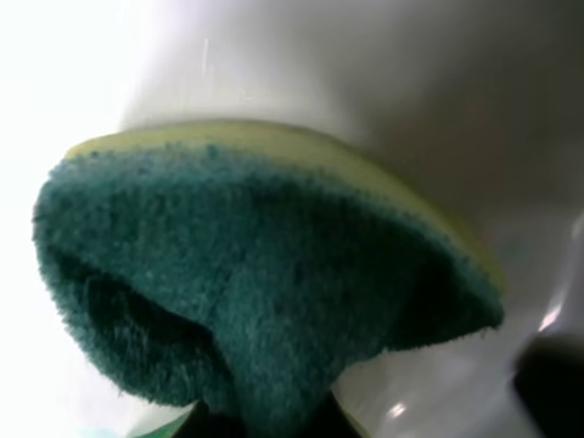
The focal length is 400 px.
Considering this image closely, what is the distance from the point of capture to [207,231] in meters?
0.074

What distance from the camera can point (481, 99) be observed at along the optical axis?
0.257 ft

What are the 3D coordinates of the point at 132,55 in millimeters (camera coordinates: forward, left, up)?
(67, 28, 28)

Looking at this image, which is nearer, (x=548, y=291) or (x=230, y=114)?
(x=230, y=114)

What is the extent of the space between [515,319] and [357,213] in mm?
63

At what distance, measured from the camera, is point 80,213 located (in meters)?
0.073

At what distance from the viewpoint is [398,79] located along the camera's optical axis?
0.074 m

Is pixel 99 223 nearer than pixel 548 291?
Yes

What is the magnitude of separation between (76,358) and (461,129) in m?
0.100

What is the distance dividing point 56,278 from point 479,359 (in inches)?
4.40

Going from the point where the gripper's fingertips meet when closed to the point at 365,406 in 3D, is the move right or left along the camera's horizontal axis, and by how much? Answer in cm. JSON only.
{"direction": "right", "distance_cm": 2.7}

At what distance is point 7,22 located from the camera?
0.198 ft

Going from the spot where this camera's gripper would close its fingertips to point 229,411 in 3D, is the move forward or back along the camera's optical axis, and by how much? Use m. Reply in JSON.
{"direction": "back", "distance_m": 0.029}

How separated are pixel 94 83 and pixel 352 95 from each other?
0.047 meters

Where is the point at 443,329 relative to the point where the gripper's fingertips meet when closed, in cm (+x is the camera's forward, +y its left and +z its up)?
(0.1, -4.2, 0.8)

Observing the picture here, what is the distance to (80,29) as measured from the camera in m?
0.063

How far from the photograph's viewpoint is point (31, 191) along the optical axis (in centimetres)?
7.4

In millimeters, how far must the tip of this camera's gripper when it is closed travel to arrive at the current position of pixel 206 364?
16

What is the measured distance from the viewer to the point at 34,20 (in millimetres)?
61

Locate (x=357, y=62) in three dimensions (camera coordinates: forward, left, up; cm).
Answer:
(7.2, -1.2, 2.8)

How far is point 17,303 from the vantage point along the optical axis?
0.082 metres

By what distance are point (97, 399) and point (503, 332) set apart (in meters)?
0.110

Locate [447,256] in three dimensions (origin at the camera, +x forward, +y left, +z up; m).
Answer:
(0.089, -0.034, -0.008)

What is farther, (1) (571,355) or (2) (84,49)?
(1) (571,355)

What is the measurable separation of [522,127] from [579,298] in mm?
56
